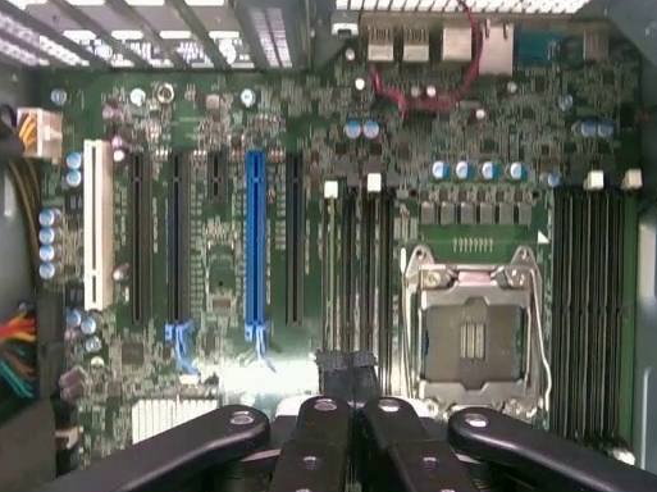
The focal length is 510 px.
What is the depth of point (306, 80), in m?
0.272
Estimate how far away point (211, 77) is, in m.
0.271
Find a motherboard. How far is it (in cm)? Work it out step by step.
Position in the image: (247, 223)
Opposite edges: (39, 268), (558, 226)
Apparent size = sqrt((558 - 39)**2 + (268 - 226)**2) = 521 px
Physical size ~ 27.9 cm
Distance = focal length * physical size / apparent size = 510 * 27.9 / 521 = 27.3 cm
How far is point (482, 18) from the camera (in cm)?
23.9
